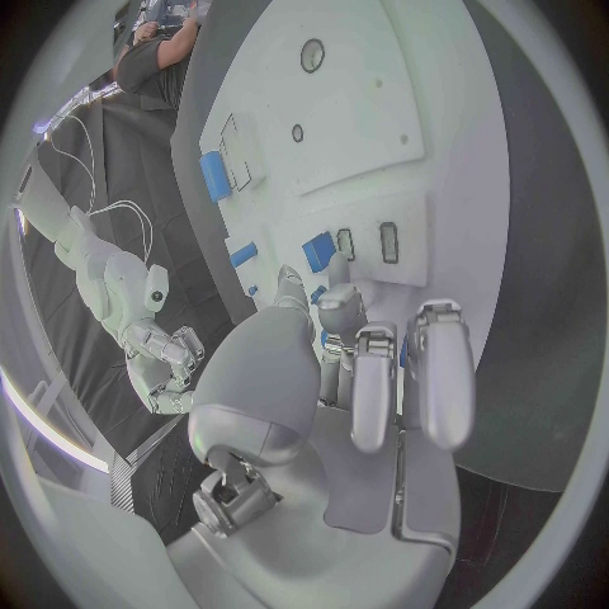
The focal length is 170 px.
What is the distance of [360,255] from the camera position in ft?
0.416

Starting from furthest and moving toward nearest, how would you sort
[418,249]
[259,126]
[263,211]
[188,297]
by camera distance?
[188,297] → [263,211] → [259,126] → [418,249]

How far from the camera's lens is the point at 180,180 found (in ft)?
1.364

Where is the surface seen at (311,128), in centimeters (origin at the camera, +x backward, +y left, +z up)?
(-10.0, -0.3, 10.5)

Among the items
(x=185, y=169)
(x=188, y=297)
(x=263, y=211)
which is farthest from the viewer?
(x=188, y=297)

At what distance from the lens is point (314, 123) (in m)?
0.097

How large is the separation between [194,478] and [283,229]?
1037mm

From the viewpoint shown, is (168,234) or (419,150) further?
(168,234)

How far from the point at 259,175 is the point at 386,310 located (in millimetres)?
165

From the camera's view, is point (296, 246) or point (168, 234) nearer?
point (296, 246)

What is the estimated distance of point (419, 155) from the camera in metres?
0.067

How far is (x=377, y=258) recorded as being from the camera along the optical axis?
117 millimetres

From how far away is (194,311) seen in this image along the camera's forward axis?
978 mm

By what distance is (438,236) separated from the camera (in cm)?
8.5

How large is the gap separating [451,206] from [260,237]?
0.199 m

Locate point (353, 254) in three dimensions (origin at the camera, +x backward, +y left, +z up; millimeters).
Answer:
(-130, -36, 33)

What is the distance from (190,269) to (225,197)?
889mm

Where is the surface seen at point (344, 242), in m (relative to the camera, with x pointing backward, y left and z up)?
(-0.130, -0.029, 0.040)

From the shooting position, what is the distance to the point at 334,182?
4.37 inches

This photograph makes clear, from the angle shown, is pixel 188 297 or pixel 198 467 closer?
pixel 198 467

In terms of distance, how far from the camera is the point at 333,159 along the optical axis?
10.3cm

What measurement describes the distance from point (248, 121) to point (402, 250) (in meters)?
0.180

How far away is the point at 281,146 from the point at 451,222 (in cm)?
14.3
